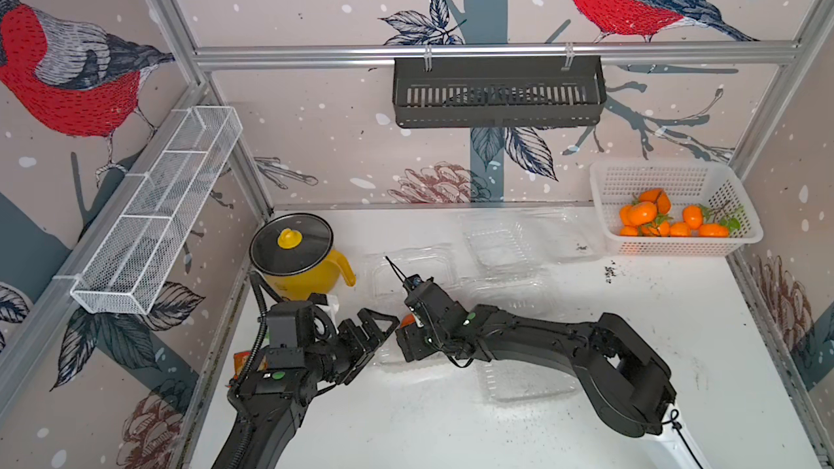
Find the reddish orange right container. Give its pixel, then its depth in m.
(659, 197), 1.143 m
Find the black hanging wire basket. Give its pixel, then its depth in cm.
(558, 90), 95.6 cm
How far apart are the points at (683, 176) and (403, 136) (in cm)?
70.9
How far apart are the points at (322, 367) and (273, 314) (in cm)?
11.5
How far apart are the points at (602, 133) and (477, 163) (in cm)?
31.0
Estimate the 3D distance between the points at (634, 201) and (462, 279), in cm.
47.1
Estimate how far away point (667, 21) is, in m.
0.928
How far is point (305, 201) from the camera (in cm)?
126.8
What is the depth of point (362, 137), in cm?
112.9
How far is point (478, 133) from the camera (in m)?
1.124
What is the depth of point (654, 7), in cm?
91.3
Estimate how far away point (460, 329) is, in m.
0.734
